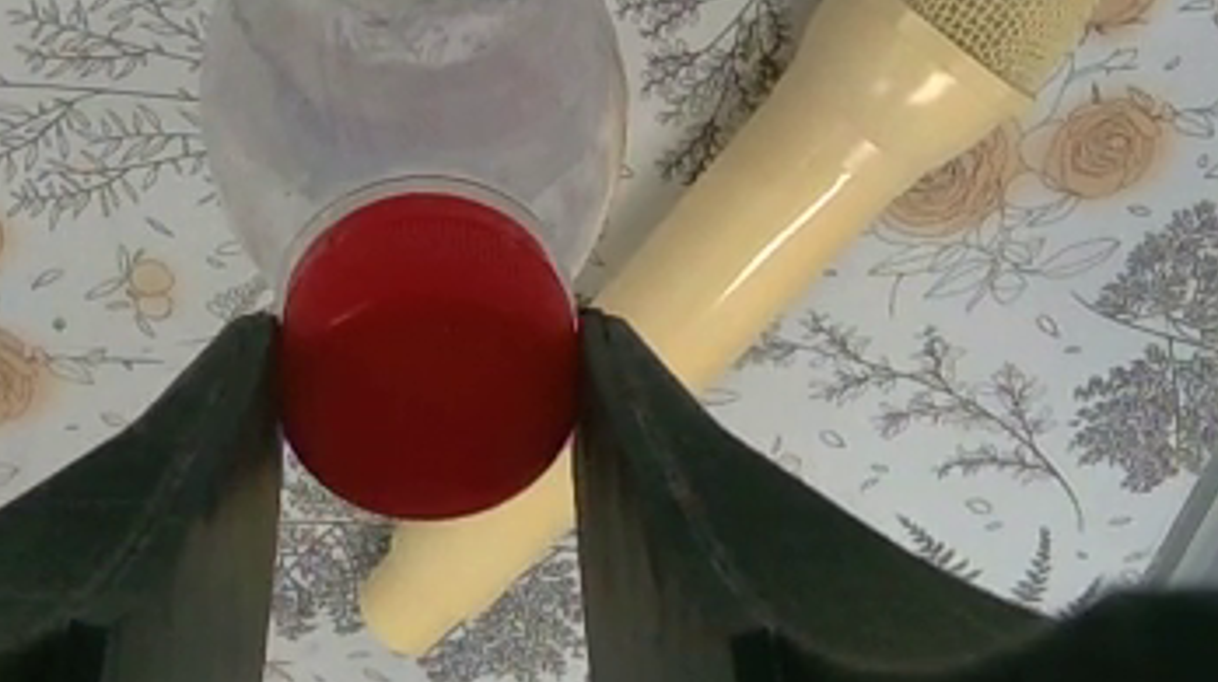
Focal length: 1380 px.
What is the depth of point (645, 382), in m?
0.120
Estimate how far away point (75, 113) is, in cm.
31.0
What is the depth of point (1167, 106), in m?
0.329
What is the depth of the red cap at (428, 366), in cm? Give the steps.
Actual size ~ 3.3 cm
Opposite edges: (428, 194), (428, 519)
Apparent size = 519 - 194 = 325 px
Depth = focal length * actual size / apparent size = 1380 * 3.3 / 325 = 14.0 cm
